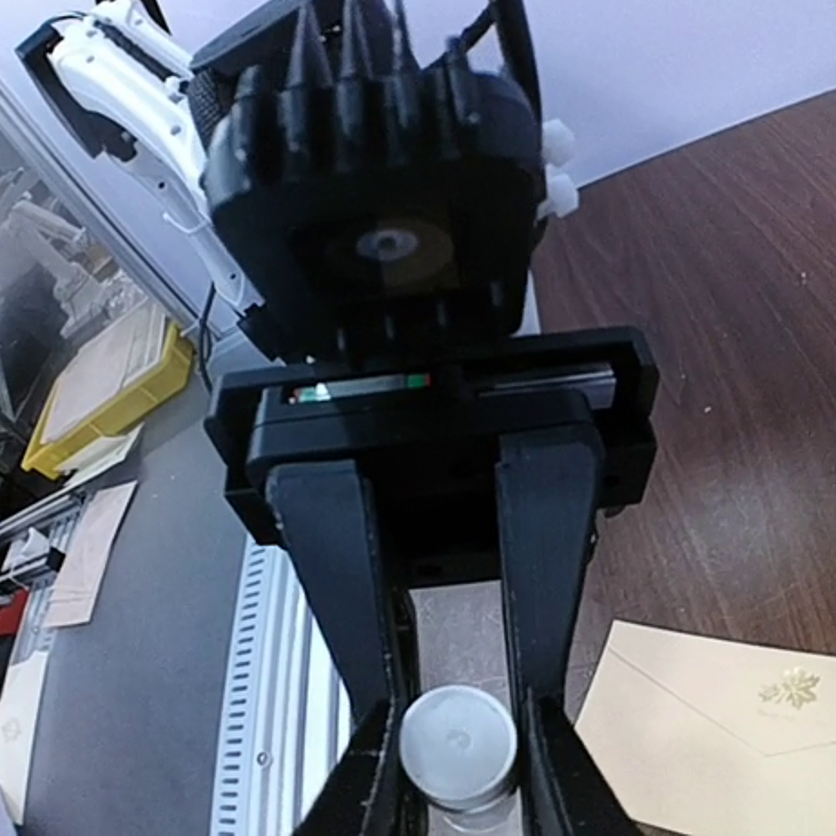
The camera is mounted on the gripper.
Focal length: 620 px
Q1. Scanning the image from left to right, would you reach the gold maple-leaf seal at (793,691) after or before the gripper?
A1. After.

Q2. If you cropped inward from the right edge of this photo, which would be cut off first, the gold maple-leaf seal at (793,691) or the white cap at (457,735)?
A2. The gold maple-leaf seal.

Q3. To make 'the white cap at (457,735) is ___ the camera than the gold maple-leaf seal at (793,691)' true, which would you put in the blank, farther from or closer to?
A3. Closer to.

